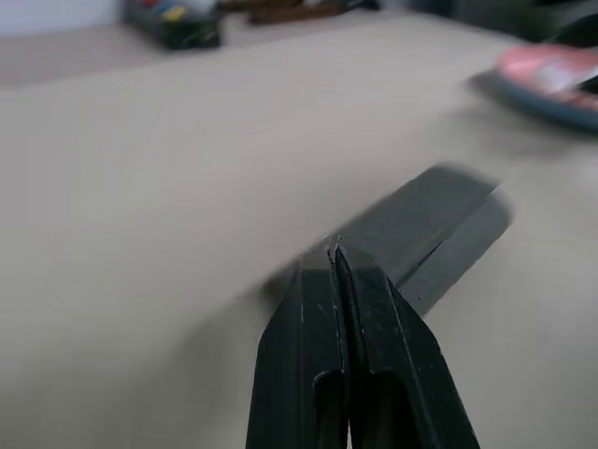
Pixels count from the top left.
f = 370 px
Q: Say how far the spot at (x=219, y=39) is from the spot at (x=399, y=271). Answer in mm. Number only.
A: 475
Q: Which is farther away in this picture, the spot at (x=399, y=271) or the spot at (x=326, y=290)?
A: spot at (x=399, y=271)
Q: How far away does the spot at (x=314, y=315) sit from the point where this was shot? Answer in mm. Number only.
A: 66
